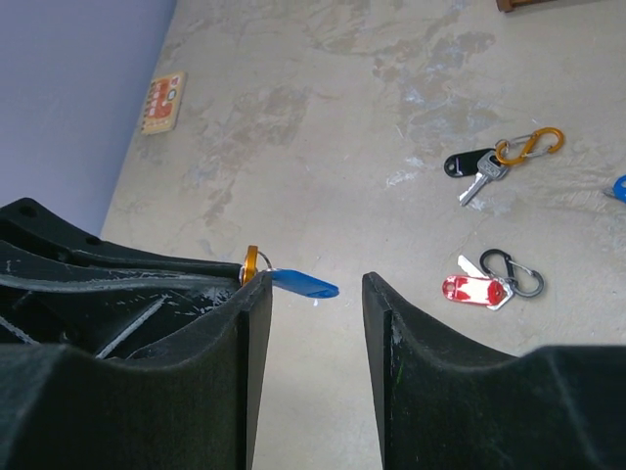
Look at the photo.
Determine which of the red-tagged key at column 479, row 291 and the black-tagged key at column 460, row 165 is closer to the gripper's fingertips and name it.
red-tagged key
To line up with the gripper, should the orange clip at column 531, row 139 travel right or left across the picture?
left
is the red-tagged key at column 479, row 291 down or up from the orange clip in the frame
down
